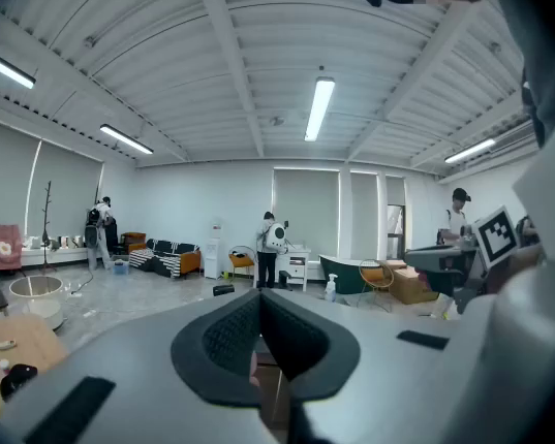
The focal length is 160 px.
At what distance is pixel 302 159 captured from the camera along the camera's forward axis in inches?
133.14

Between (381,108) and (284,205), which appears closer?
(381,108)

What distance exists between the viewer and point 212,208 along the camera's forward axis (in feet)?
10.751

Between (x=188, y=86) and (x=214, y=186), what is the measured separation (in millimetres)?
2203

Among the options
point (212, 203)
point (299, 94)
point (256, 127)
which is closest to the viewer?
point (299, 94)

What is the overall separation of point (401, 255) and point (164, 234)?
606.5 centimetres

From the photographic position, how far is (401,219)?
3607 millimetres

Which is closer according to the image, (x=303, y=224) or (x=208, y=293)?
(x=208, y=293)

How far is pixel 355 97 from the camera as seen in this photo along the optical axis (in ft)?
5.268

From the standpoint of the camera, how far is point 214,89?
56.70 inches

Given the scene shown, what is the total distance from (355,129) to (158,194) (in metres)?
4.582

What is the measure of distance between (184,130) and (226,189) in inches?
59.31

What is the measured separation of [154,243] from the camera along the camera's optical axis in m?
3.167

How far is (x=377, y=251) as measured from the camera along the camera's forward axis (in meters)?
3.410

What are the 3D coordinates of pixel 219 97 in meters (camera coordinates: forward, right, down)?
(1.598, -0.719, -1.640)

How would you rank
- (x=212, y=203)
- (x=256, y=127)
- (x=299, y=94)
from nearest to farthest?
1. (x=299, y=94)
2. (x=256, y=127)
3. (x=212, y=203)

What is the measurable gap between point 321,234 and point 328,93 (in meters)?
2.671

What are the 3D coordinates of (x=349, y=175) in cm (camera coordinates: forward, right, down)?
(340.0, 169.1, -107.0)

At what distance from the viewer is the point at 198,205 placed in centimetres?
327.2

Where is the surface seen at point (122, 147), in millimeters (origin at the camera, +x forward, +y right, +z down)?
(2348, -3578, -1753)

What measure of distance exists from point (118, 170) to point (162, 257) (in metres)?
2.675

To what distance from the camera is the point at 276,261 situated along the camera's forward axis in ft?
9.167

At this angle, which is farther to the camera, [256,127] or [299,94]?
[256,127]
